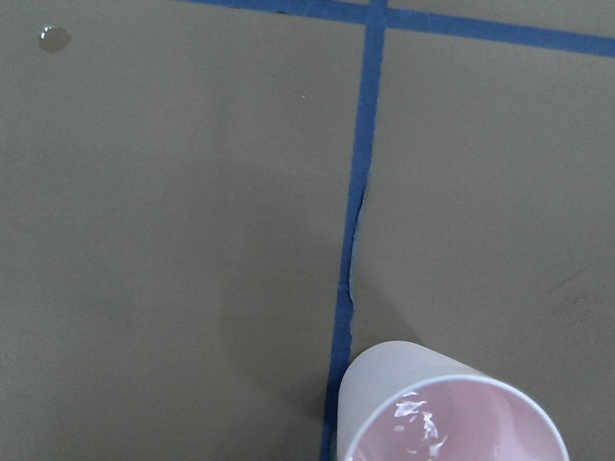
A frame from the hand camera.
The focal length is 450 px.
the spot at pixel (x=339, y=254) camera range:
22 cm.
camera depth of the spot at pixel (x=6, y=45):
21 cm.
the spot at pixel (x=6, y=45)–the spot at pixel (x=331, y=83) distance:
16 cm.
